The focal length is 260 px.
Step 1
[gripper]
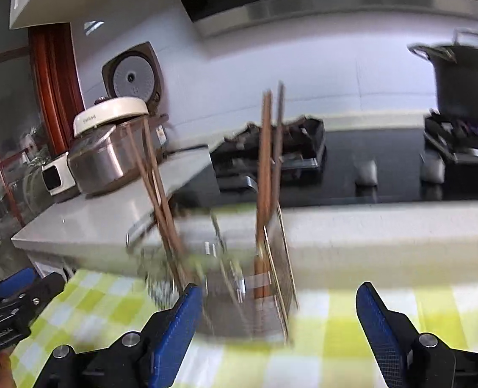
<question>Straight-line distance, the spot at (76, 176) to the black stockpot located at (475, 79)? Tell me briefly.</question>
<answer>My estimate is 0.987 m.</answer>
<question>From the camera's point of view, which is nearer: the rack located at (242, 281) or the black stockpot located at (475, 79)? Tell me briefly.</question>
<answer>The rack is nearer the lens.</answer>
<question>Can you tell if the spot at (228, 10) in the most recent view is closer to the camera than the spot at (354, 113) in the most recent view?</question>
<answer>Yes.</answer>
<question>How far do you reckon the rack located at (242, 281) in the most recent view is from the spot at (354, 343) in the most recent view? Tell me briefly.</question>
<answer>I'd say 0.147 m.</answer>
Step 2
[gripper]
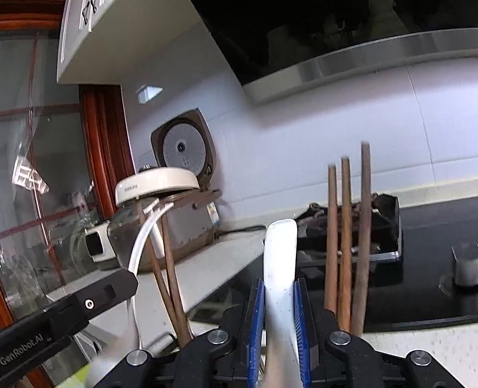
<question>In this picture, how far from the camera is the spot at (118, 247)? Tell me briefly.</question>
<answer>It's about 0.654 m away.</answer>
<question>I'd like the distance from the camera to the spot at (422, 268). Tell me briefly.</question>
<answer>Its depth is about 0.248 m.</answer>
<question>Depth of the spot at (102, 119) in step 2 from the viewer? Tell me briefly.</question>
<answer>1.158 m.</answer>
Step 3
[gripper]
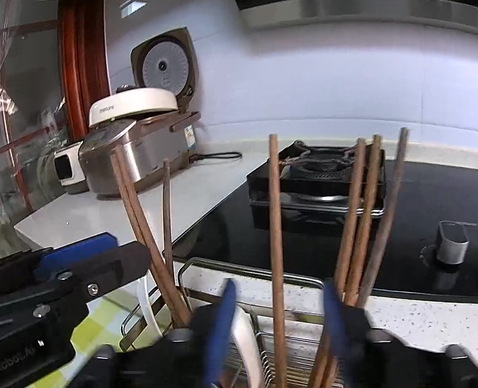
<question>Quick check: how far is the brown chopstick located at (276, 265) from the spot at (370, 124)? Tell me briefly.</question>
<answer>It comes to 0.610 m.</answer>
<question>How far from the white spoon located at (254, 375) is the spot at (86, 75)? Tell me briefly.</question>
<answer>Around 1.274 m, point to point.</answer>
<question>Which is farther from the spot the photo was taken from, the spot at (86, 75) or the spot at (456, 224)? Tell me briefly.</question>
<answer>The farther one is the spot at (86, 75).</answer>
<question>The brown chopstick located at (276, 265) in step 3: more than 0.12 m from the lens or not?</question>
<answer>Yes.</answer>
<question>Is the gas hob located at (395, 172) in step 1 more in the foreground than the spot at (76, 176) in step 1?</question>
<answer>Yes.</answer>
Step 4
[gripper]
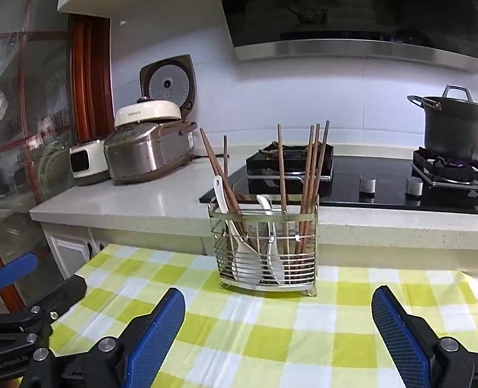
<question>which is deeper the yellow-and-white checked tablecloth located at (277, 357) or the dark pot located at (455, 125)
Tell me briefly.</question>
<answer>The dark pot.</answer>
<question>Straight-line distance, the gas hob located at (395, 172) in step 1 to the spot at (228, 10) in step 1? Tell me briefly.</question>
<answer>I get 0.610 m.</answer>
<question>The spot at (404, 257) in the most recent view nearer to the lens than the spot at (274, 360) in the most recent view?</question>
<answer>No.</answer>
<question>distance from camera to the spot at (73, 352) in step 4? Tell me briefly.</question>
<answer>The camera is 0.291 m from the spot at (73, 352) in step 4.</answer>
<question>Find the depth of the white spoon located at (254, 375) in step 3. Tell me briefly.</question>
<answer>It's roughly 0.149 m from the lens.</answer>
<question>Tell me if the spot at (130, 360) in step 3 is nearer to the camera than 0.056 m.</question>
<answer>No.</answer>
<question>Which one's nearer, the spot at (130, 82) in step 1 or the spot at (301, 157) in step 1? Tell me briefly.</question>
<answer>The spot at (301, 157) in step 1 is closer to the camera.</answer>
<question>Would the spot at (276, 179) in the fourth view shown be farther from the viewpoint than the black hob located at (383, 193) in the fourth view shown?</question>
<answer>Yes.</answer>
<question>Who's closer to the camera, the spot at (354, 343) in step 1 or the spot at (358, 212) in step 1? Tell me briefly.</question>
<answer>The nearer one is the spot at (354, 343) in step 1.</answer>
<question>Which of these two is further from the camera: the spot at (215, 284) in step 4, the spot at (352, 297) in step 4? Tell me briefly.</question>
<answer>the spot at (215, 284) in step 4</answer>
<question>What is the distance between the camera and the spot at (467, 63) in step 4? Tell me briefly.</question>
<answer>About 0.545 m.</answer>
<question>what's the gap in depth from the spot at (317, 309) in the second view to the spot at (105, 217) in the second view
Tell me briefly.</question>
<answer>1.026 m, approximately.</answer>
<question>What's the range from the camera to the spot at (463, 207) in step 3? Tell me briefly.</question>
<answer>About 0.299 m from the camera.</answer>
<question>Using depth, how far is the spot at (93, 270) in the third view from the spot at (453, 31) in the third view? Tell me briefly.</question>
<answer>Approximately 0.799 m.</answer>
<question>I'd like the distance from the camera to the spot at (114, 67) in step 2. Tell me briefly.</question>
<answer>The spot at (114, 67) in step 2 sits about 0.993 m away.</answer>
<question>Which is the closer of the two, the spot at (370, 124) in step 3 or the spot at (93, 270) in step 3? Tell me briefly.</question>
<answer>It looks like the spot at (93, 270) in step 3 is nearer.</answer>
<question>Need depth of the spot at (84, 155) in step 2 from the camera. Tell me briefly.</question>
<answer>Looks like 1.122 m.</answer>
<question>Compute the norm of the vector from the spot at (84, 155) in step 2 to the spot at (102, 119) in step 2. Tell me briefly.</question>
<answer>Just about 0.198 m.</answer>
